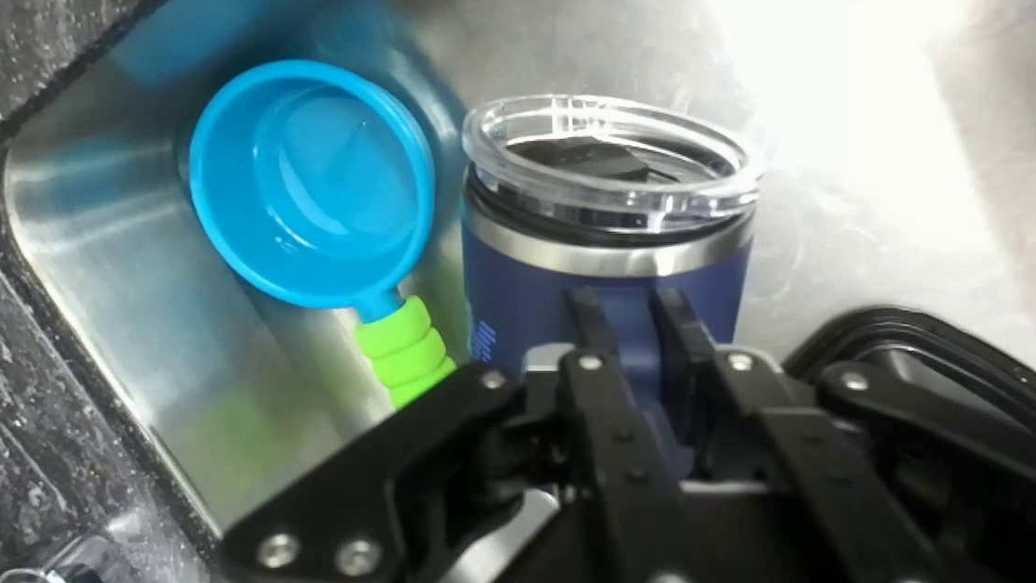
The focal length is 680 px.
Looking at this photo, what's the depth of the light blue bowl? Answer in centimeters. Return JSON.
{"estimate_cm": 35.8}
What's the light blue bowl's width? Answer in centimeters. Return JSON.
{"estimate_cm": 11.9}
